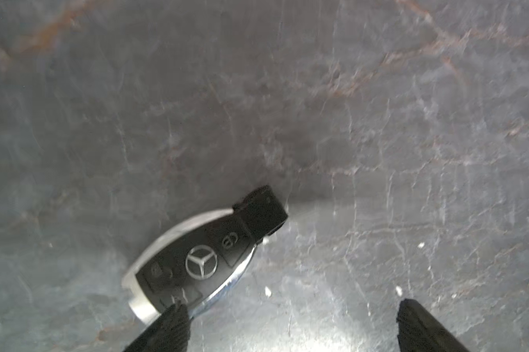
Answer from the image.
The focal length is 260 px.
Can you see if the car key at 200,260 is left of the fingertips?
Yep.

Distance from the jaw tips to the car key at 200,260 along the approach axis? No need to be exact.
Approx. 2 cm.

